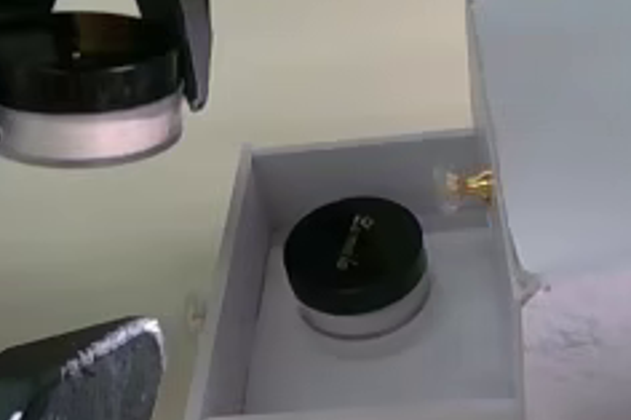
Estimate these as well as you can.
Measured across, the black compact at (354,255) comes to 5 centimetres.
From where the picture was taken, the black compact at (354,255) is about 38 centimetres away.
